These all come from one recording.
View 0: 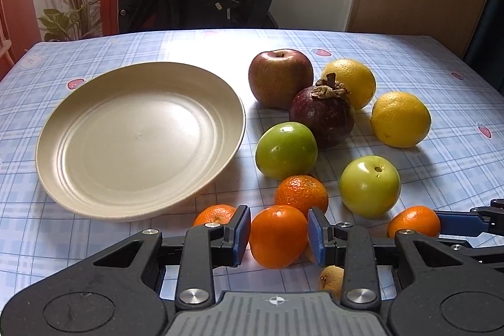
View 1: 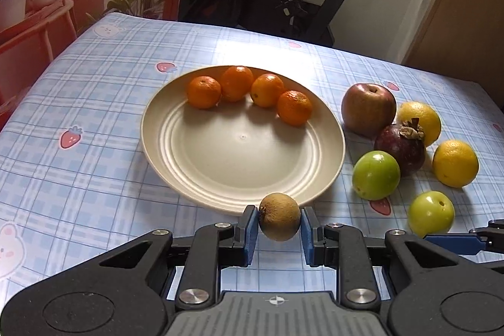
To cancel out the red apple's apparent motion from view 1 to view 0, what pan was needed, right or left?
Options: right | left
left
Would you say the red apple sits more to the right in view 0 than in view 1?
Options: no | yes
no
